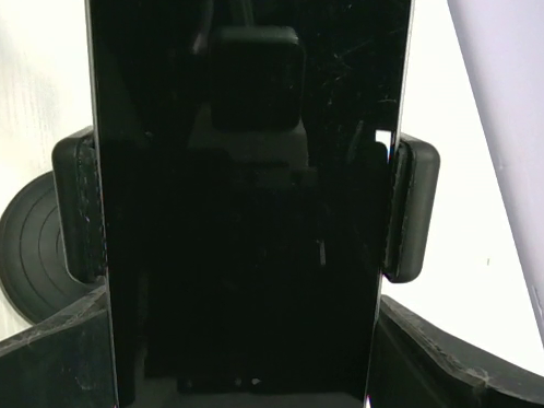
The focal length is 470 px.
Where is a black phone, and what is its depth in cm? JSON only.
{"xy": [247, 72], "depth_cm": 10.2}
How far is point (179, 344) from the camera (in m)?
0.120
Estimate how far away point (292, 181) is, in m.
0.109
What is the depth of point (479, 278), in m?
0.544
